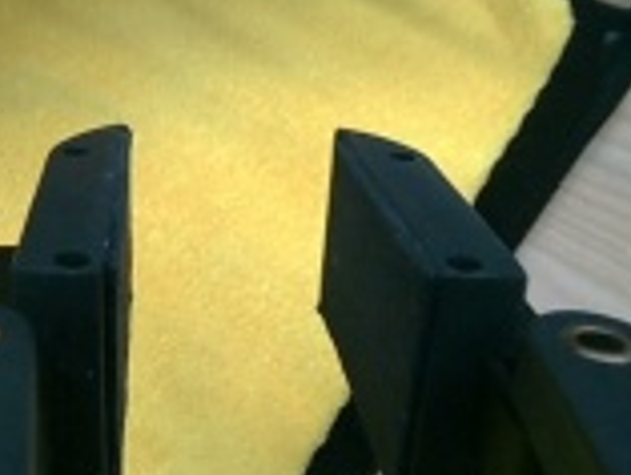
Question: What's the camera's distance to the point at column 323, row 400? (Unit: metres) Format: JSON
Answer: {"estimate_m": 0.172}

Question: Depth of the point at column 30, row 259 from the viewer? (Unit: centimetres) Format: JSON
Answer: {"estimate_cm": 7.4}

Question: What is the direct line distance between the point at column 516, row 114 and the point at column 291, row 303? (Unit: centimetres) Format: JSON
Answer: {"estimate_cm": 7.7}

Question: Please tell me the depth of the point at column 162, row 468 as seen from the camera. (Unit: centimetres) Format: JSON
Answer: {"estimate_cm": 15.9}

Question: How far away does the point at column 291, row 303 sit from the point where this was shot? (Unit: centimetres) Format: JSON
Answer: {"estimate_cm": 18.3}

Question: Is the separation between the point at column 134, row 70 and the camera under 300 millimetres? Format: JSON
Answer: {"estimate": true}

